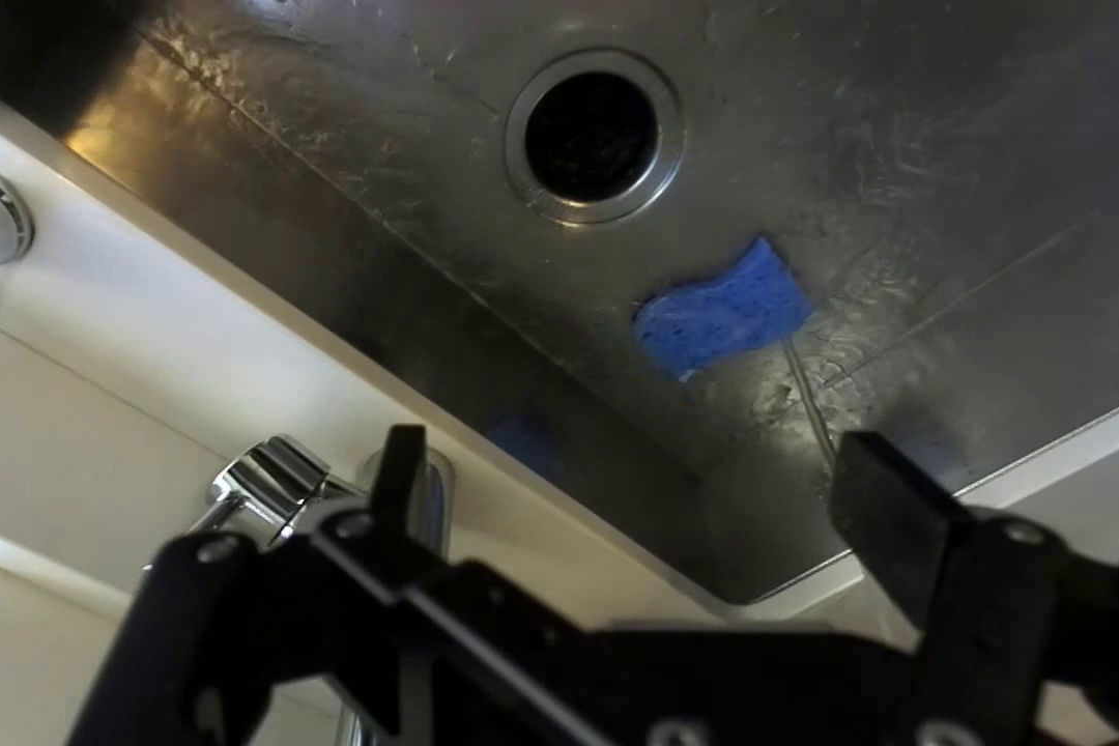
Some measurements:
Prompt: Which of the blue sponge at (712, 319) or the drain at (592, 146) sits with a smaller gap to the image's upper border?
Response: the drain

Prompt: If you scatter-plot the objects' pixel coordinates on matplotlib's default y-up axes without inverting them, which of the drain or the blue sponge is plotted higher?
Response: the blue sponge

